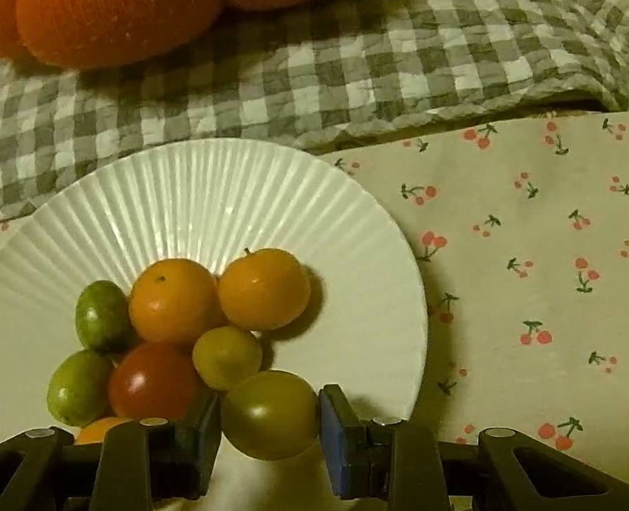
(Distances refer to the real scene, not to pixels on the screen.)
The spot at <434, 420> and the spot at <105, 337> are 5.6 inches apart.
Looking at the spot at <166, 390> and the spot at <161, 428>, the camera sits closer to the spot at <161, 428>.
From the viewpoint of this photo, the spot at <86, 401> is 7.4 inches away.
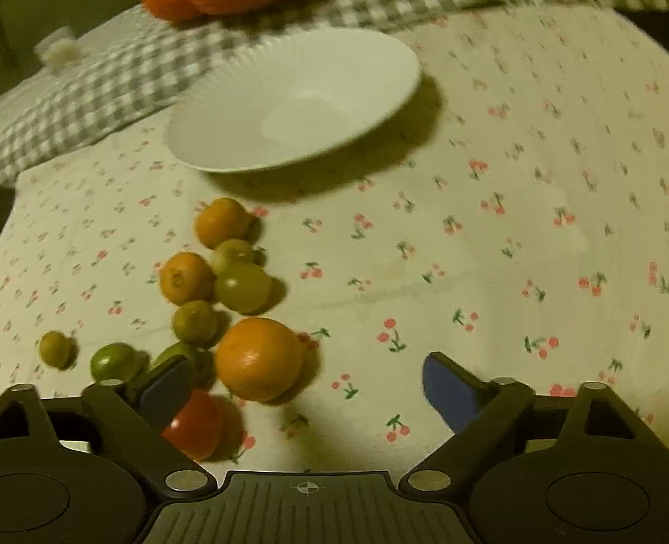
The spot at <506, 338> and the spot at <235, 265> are 6.0 inches apart.
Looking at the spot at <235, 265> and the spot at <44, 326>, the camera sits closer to the spot at <235, 265>.
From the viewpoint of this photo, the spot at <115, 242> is 12.6 inches away.
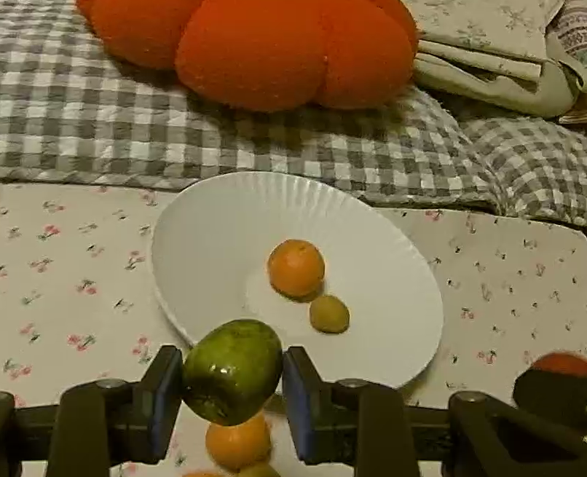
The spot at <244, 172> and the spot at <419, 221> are 6.9 inches apart.
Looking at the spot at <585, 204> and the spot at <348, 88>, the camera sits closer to the spot at <348, 88>.
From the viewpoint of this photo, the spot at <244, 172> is 17.1 inches away.
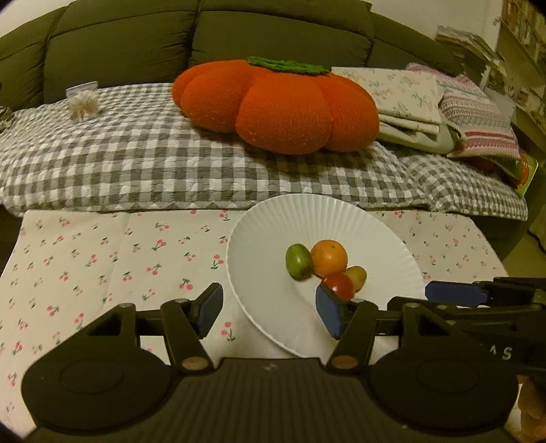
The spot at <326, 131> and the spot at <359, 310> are 11.1 inches apart.
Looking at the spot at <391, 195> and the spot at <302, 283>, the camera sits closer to the spot at <302, 283>.
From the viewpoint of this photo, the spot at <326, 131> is 12.5 inches away.
